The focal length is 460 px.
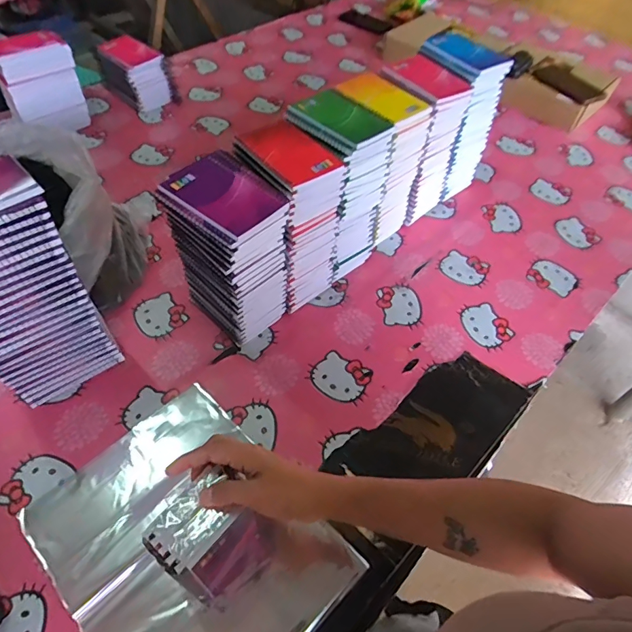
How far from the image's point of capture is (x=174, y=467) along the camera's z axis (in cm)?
43.3

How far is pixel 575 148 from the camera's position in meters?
1.08

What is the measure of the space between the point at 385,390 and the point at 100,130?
0.88 metres

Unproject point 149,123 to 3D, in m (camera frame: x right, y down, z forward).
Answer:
(-0.395, -0.456, 1.083)

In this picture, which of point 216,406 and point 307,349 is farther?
point 307,349

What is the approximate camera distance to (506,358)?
710 millimetres

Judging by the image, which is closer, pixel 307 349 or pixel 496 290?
pixel 307 349

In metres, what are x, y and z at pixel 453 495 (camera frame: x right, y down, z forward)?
(0.129, 0.168, 0.428)

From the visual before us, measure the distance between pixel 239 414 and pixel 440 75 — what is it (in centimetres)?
61.9

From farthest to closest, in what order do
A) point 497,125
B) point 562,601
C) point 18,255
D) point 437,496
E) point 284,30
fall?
point 284,30, point 497,125, point 18,255, point 437,496, point 562,601

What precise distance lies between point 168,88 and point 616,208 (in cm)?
105.5

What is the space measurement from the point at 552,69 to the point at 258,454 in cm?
141.8

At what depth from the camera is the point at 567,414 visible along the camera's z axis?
172.6cm

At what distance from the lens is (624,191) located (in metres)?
1.05

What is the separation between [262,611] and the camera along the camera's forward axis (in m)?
0.49

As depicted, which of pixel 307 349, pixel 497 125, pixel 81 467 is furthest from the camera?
pixel 497 125

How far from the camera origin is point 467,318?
75.3 centimetres

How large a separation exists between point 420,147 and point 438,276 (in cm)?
22.1

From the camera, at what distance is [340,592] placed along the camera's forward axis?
0.50 metres

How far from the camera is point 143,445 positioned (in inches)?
23.32

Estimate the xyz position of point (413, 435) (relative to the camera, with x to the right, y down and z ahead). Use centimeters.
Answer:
(13.4, 16.4, 62.6)

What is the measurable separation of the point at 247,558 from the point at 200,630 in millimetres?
80

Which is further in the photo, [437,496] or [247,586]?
[247,586]
